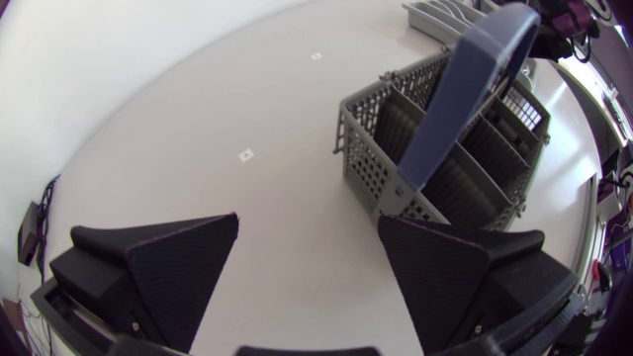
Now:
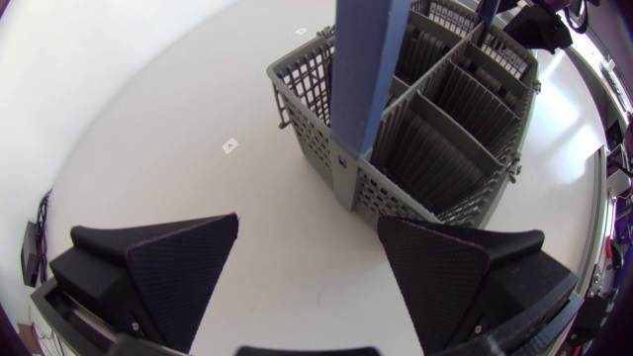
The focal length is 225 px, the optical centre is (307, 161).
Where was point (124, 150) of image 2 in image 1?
[141, 148]
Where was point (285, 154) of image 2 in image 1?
[295, 168]
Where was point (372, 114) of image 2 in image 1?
moved
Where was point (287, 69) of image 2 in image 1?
moved
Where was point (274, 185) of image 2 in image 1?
[284, 194]
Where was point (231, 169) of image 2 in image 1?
[246, 177]
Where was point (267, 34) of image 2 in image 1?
[286, 56]
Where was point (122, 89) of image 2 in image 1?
[142, 89]
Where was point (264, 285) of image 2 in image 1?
[267, 280]
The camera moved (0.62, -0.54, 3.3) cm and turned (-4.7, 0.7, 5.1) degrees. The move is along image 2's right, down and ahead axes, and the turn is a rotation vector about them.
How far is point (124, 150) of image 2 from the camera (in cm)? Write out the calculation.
In image 1: (141, 148)
Lens distortion: too large to triangulate
Depth ≈ 28.8 cm
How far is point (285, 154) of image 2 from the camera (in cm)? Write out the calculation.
In image 1: (295, 168)
Lens distortion: small
With the camera's turn undone = (295, 168) rotated by (4.7, -0.7, -5.1) degrees = (292, 151)
Shift in x = 292 - 285 = 7 px, too small to triangulate
Depth ≈ 23.9 cm
